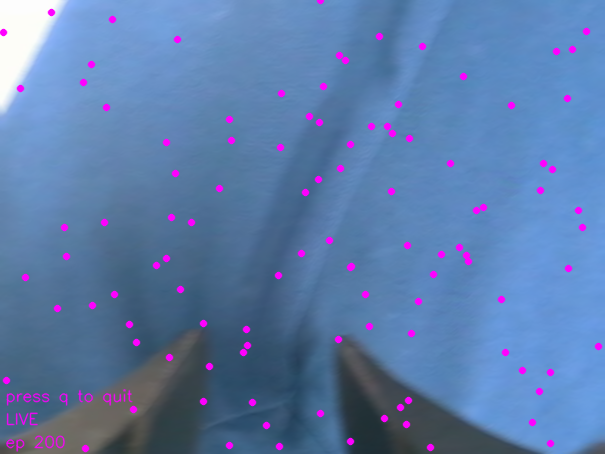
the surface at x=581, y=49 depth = 169 mm
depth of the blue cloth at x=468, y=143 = 165 mm
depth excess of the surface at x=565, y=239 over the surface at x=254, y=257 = 24 mm
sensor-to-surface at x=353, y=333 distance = 166 mm
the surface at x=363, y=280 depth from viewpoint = 164 mm
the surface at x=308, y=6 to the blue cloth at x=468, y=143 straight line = 59 mm
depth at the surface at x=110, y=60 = 140 mm
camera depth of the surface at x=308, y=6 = 149 mm
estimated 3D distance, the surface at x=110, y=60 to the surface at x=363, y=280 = 90 mm
